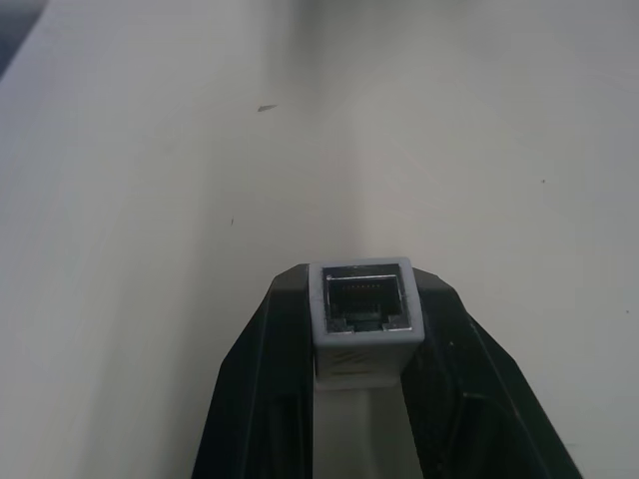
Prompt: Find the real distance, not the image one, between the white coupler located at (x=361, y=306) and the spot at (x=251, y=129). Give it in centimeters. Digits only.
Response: 9.0

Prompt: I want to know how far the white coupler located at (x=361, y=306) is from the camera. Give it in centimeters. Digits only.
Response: 7.5

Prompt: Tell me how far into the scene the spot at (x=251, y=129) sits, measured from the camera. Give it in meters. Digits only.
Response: 0.141

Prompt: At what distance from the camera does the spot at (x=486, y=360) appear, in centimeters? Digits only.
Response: 6.3

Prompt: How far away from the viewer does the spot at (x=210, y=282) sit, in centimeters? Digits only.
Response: 11.1

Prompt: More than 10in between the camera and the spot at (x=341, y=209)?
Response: Nope.

